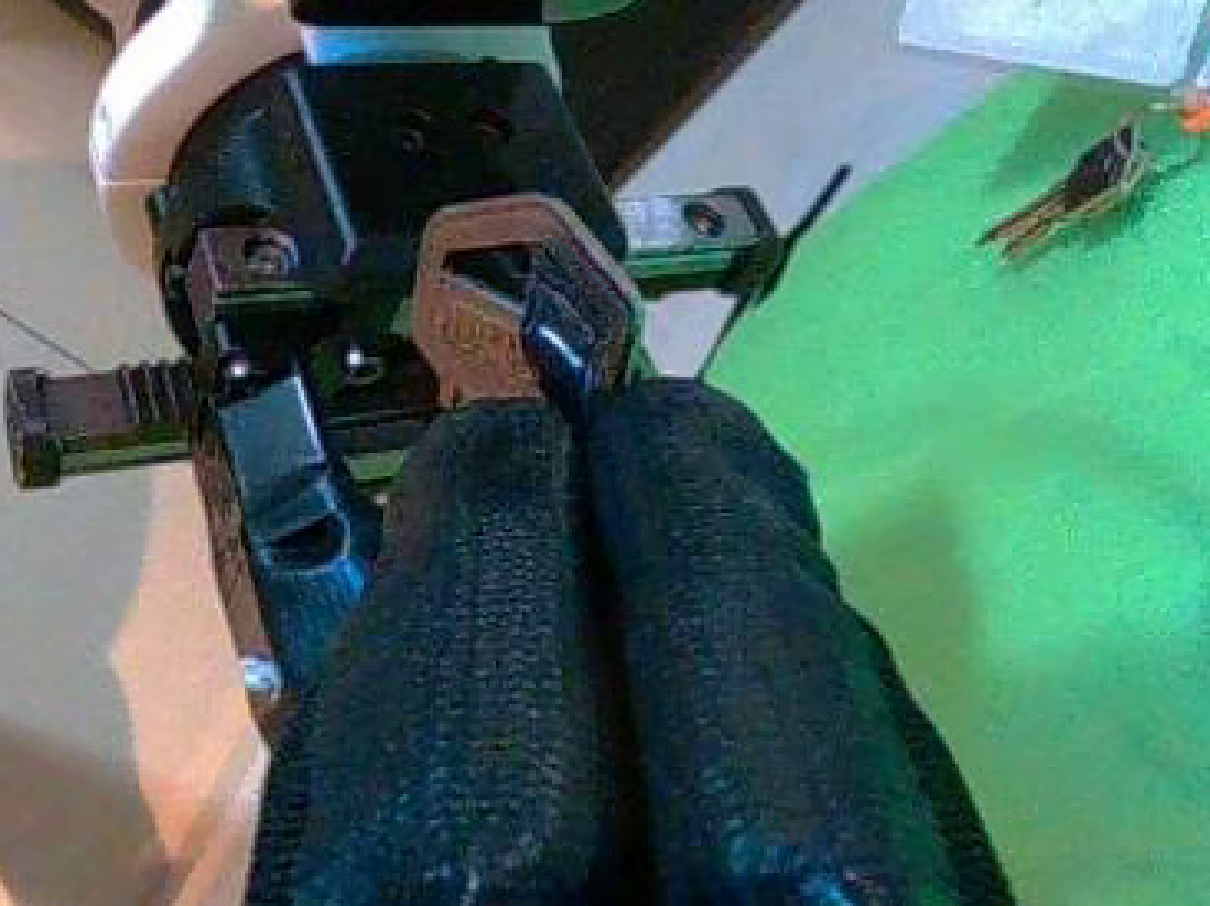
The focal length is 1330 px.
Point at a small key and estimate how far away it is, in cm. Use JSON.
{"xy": [1112, 166], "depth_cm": 32.3}
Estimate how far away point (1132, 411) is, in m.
0.283
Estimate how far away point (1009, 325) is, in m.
0.348
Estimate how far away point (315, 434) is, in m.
0.138
